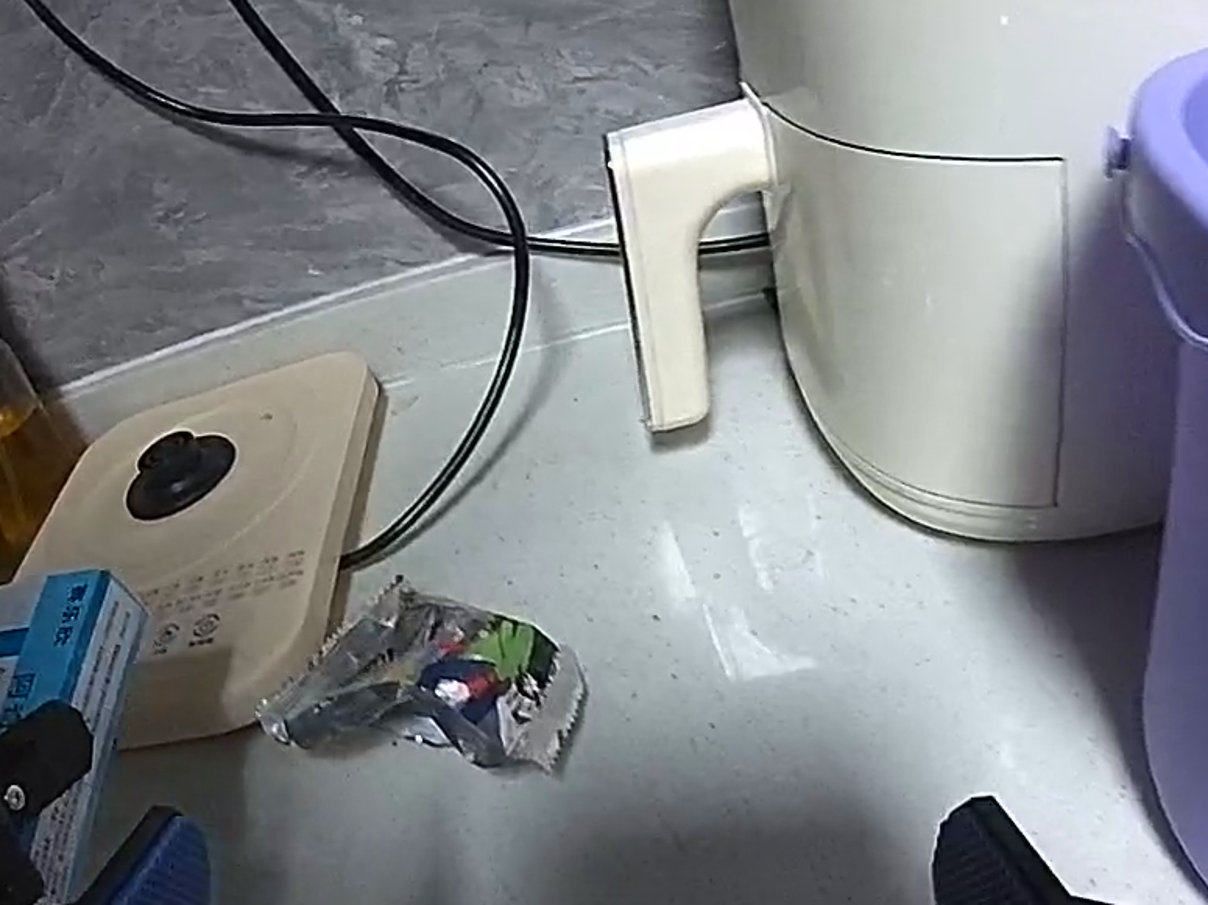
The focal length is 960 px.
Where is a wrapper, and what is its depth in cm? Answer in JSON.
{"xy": [435, 679], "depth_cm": 25.7}
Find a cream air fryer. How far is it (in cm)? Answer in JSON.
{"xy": [1020, 95], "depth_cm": 19.3}
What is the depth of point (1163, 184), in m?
0.121
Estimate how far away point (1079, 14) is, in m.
0.174
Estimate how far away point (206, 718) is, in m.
0.302
